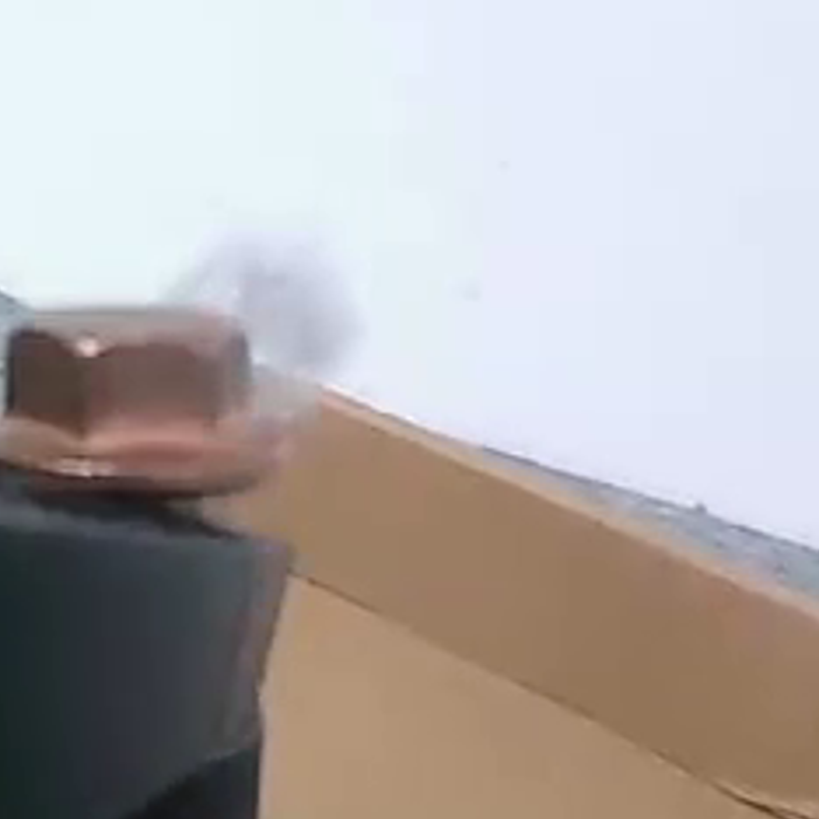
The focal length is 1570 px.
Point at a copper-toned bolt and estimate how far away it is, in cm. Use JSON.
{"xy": [127, 400], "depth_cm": 10.2}
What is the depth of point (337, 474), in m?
0.33
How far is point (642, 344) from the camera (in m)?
0.40
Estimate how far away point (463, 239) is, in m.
0.41
